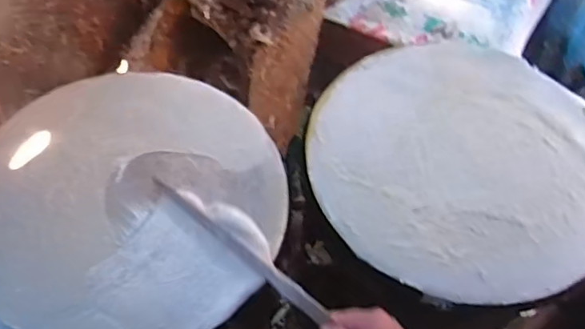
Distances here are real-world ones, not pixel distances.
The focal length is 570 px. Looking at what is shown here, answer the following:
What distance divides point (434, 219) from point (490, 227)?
63 millimetres

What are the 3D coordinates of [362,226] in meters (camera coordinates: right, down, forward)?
(0.081, 0.071, 0.655)

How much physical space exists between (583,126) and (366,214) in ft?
1.028

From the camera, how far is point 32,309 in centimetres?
58.0

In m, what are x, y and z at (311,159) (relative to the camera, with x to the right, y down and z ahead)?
(0.023, -0.006, 0.708)

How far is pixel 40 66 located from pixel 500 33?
0.805 m

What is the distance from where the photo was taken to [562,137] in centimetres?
72.8

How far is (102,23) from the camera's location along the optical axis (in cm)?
104.0

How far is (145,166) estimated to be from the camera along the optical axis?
66.6 cm

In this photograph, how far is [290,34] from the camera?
0.939m

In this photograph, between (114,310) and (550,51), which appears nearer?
(114,310)

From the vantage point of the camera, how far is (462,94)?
2.493 feet

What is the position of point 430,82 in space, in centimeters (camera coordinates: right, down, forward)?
(18.6, -11.1, 77.9)

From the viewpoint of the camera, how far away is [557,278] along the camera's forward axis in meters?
0.622

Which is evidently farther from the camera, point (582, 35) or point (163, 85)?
point (582, 35)

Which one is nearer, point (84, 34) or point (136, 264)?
point (136, 264)

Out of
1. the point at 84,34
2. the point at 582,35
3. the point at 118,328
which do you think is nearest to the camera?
the point at 118,328

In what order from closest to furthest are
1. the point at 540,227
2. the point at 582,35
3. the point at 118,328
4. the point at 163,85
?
the point at 118,328, the point at 540,227, the point at 163,85, the point at 582,35

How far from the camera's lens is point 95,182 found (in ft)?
2.145

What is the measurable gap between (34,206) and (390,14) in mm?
706

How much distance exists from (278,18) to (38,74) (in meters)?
0.424

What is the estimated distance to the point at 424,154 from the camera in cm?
70.4

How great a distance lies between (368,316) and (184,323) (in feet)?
0.628
